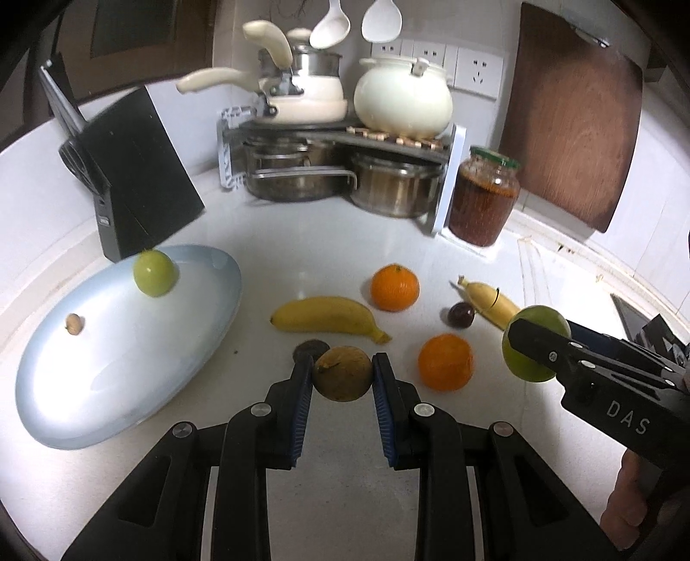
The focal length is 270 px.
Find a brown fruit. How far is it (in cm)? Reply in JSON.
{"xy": [343, 373], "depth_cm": 10.8}
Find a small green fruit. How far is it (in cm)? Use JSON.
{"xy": [154, 269], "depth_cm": 21.9}
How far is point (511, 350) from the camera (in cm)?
13.7
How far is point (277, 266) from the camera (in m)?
0.299
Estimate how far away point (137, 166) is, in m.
0.232
